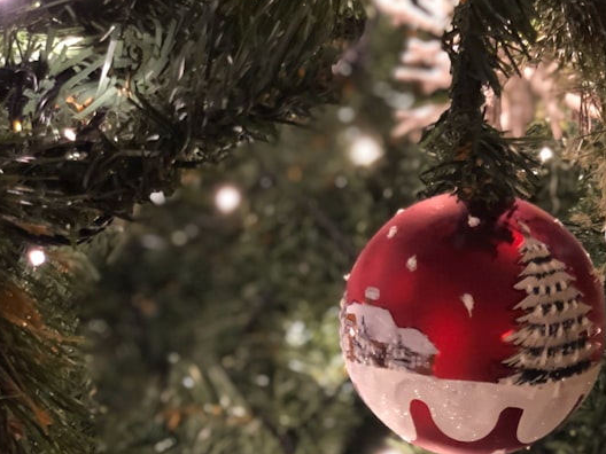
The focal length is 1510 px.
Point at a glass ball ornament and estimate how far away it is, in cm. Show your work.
Pixel: (472, 326)
Opposite edges: (341, 319), (605, 333)
Size in the image = sqrt((605 - 341)^2 + (333 - 319)^2) = 264 px
Actual size ≈ 7.1 cm
Depth = focal length * actual size / size in the image = 1510 * 7.1 / 264 = 40.6 cm
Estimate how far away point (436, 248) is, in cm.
40.5
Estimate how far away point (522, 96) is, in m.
0.551
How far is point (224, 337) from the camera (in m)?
0.789
